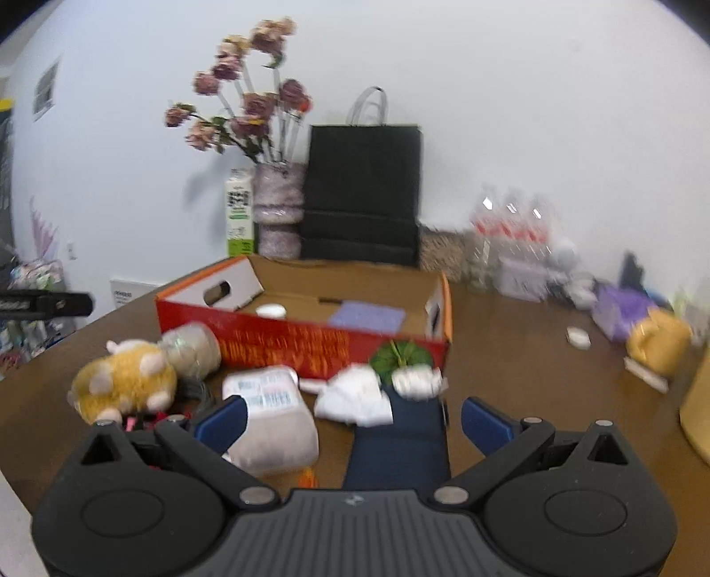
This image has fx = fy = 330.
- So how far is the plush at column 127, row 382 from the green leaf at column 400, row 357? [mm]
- 240 mm
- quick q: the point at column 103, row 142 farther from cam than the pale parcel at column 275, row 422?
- Yes
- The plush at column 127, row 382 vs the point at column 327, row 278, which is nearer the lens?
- The plush at column 127, row 382
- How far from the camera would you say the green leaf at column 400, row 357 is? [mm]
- 293 mm
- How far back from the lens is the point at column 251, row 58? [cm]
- 68.8 cm
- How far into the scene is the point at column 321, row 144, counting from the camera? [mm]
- 655 mm
